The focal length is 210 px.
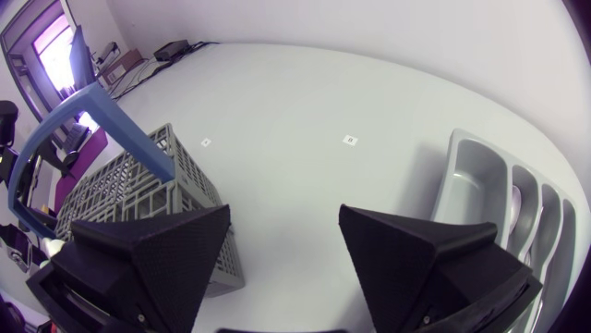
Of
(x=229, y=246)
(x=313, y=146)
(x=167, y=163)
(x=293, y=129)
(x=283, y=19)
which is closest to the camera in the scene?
(x=167, y=163)

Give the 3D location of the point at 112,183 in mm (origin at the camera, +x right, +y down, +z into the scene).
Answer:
(-172, 27, 152)

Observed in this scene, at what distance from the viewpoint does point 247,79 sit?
455 millimetres

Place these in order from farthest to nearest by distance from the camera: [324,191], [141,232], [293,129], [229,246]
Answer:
[293,129]
[324,191]
[229,246]
[141,232]

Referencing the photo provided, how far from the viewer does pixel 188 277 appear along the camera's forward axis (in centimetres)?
6.2

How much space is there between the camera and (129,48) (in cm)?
169.1

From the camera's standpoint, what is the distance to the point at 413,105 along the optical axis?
297 mm

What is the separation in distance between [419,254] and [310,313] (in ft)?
0.537

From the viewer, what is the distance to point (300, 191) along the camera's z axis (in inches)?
9.74

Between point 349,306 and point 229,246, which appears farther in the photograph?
point 229,246

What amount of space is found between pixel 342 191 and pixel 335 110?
5.74 inches

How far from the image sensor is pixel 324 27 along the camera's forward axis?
0.450 metres

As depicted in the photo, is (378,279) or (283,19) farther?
(283,19)

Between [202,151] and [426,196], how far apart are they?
1.091 feet

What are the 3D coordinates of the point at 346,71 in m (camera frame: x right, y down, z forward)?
(0.122, -0.172, 0.394)

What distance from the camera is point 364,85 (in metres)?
0.353

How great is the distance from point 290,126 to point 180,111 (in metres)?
0.286

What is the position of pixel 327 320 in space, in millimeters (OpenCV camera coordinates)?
(38, 153, 149)

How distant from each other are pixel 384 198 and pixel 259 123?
224 mm

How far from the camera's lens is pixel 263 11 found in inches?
20.13

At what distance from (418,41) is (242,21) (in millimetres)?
542

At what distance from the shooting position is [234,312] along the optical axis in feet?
0.550

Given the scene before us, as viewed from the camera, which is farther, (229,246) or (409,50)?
(409,50)
